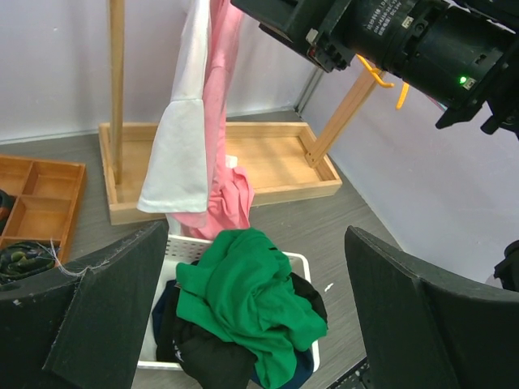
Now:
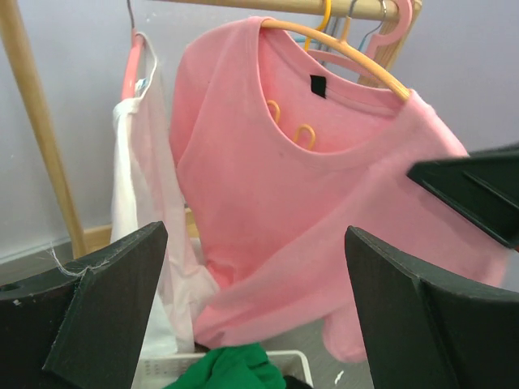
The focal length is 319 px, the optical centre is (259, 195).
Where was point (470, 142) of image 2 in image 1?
hidden
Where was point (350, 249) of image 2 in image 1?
on the gripper
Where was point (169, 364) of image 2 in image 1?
[186, 247]
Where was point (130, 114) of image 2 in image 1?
out of view
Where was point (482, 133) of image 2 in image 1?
hidden
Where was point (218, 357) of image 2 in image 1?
[233, 241]
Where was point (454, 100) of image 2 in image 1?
hidden
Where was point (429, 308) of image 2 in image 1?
on the gripper
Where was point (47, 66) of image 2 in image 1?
out of view
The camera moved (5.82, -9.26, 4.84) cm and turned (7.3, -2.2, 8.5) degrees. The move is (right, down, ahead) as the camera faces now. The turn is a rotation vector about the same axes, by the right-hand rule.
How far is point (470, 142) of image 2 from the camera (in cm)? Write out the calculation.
Match in image 1: hidden, so can't triangulate
Estimated depth ≈ 63.0 cm
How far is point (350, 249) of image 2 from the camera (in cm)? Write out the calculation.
Match in image 1: it moves with the camera, so can't triangulate
Estimated depth ≈ 14.0 cm
